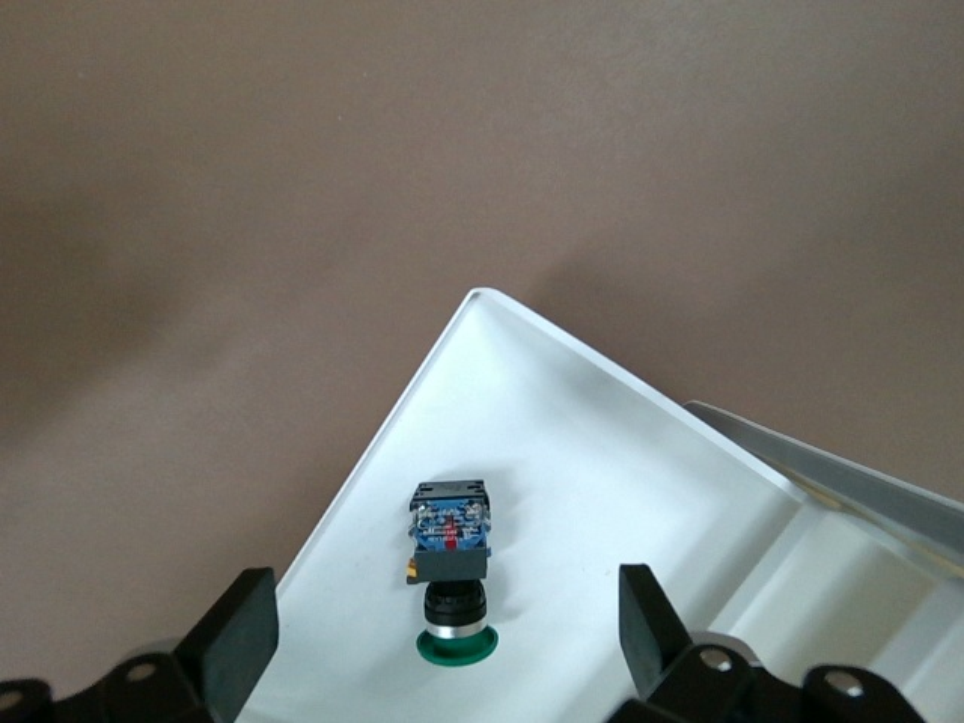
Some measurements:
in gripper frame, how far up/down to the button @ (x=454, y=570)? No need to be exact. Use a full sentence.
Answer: The up/down offset of the button @ (x=454, y=570) from the tool axis, in gripper coordinates, is 44 millimeters down.
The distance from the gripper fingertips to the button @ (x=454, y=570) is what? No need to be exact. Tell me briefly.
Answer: Straight-line range from the fingertips to the button @ (x=454, y=570): 104 millimeters.
